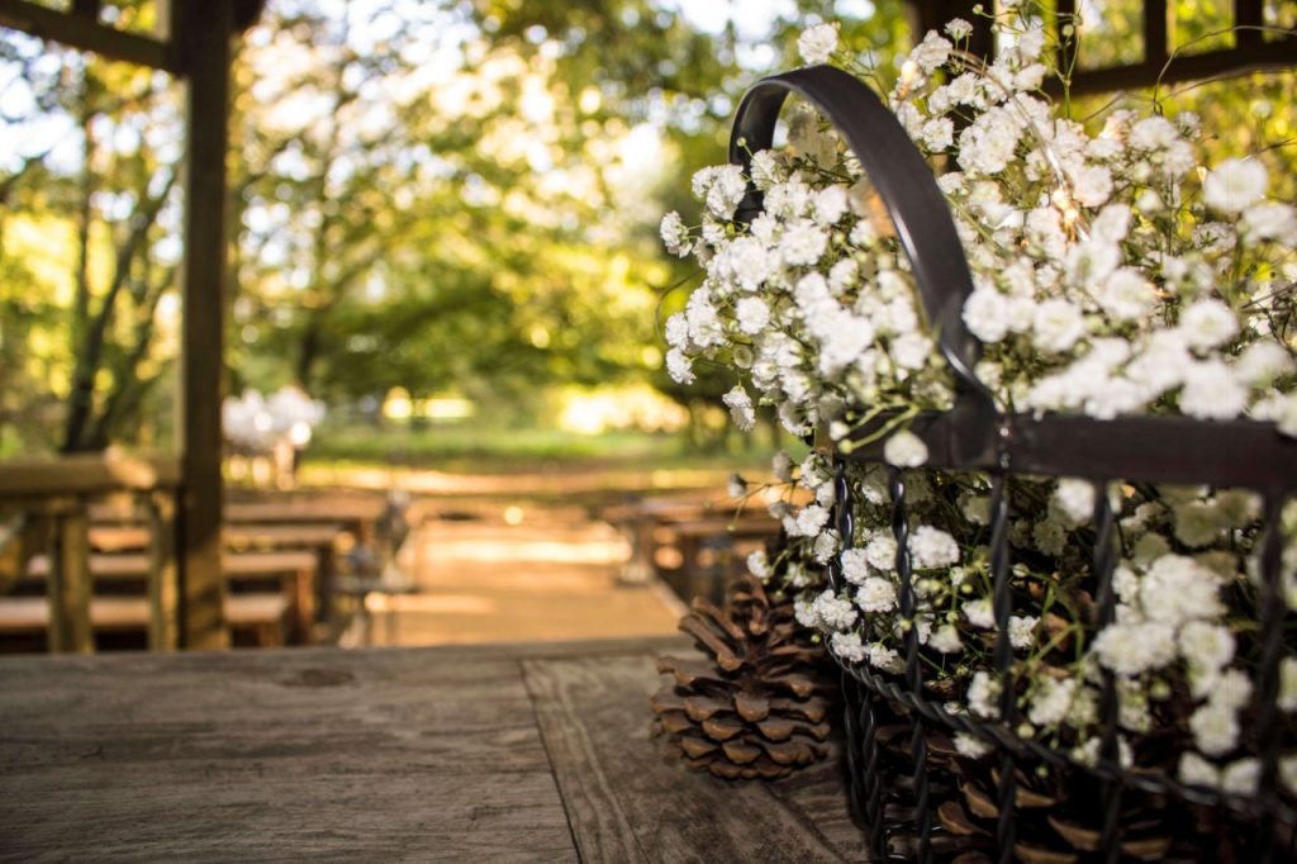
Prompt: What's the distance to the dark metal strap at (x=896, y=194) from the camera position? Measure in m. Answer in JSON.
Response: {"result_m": 0.487}

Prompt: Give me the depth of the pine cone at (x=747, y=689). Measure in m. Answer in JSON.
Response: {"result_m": 0.629}

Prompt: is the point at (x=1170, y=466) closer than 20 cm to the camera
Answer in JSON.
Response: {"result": false}

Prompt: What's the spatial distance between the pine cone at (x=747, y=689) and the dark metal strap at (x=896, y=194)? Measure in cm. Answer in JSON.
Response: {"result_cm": 24.6}

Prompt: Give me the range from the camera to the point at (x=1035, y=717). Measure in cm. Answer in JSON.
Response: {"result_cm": 48.4}

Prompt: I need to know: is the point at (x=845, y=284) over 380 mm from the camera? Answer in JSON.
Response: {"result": true}

